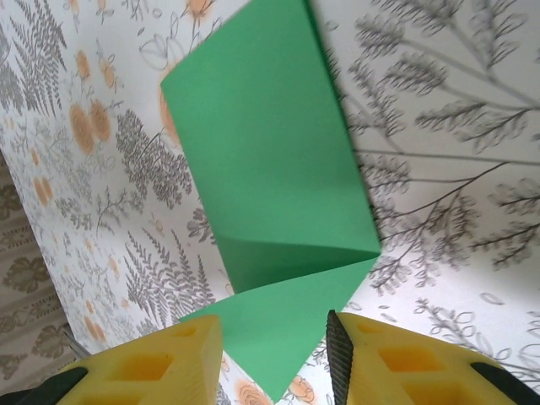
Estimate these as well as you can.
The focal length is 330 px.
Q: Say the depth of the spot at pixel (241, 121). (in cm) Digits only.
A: 14.4
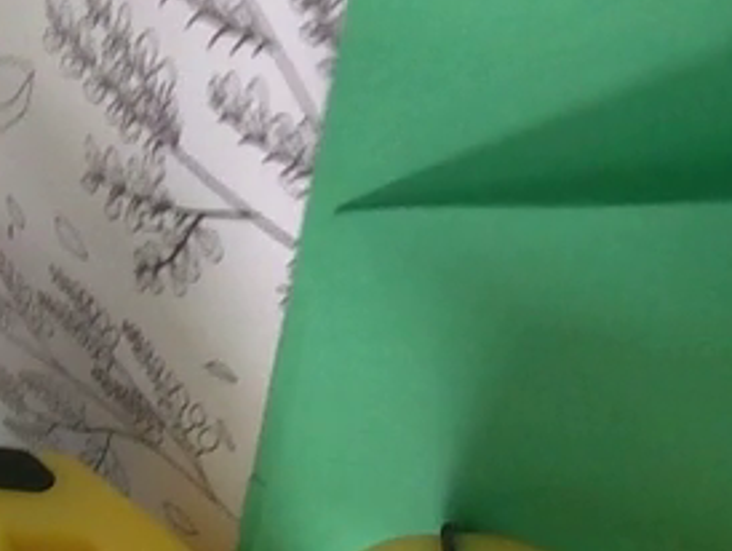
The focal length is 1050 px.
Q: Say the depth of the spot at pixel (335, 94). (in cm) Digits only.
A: 8.6
